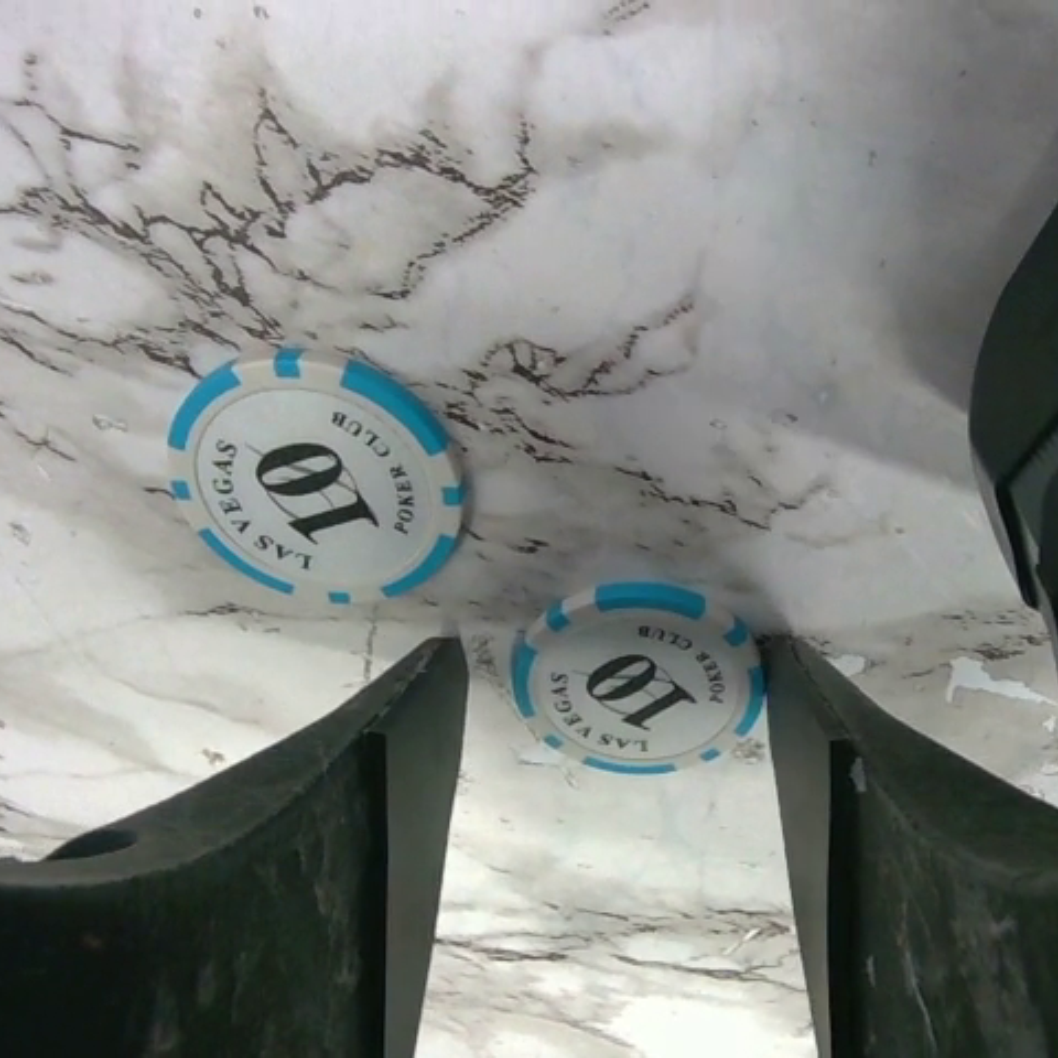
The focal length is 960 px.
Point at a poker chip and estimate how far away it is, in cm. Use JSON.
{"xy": [320, 490], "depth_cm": 13.2}
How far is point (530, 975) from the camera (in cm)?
20.9
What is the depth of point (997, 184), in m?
0.11
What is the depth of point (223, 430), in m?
0.13
